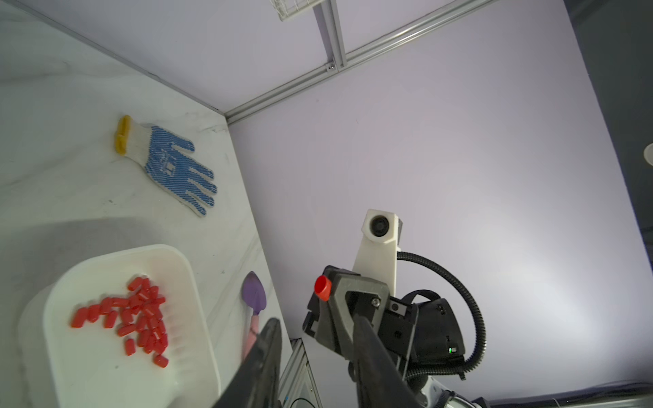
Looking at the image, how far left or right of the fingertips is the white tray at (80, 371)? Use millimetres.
Around 262 mm left.
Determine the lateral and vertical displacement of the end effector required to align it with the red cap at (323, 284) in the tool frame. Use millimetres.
Shift 1 mm right and 27 mm down.
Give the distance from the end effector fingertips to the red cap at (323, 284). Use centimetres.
5.8 cm.
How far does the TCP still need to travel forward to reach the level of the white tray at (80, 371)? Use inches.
Looks like 3.2 in.
